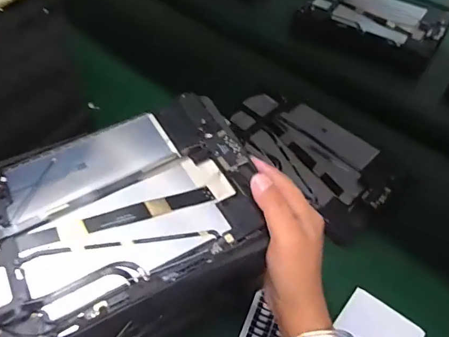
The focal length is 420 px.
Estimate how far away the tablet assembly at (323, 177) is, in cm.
56.9
